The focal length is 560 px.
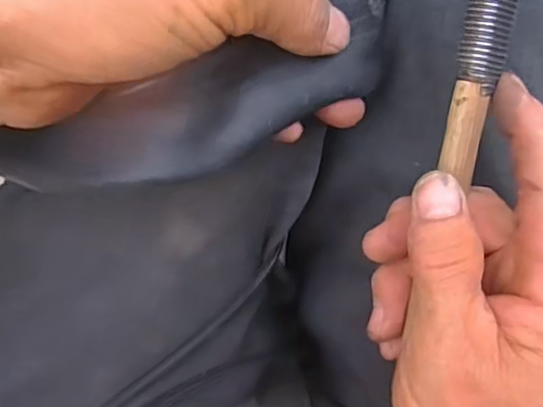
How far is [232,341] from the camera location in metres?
0.290

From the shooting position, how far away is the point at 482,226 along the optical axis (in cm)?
19.5

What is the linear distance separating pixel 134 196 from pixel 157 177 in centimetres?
5.0

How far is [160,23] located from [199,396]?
0.212 meters

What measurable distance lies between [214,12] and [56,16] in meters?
0.033

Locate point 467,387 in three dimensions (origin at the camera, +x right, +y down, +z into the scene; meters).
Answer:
(0.060, 0.056, 0.166)

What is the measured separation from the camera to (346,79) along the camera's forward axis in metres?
0.193

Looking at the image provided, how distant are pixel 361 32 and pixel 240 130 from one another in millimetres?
57

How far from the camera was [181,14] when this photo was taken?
132mm

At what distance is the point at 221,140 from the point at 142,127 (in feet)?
0.074

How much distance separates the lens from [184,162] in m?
0.181

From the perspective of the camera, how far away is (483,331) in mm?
169

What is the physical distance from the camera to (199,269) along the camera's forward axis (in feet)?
0.835

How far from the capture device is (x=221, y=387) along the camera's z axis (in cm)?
30.2

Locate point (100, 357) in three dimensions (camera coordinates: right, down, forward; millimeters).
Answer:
(-65, 61, 254)

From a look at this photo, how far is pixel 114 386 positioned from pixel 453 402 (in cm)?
15.1

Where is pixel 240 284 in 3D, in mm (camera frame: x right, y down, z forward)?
(-12, 37, 278)

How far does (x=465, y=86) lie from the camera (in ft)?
0.579
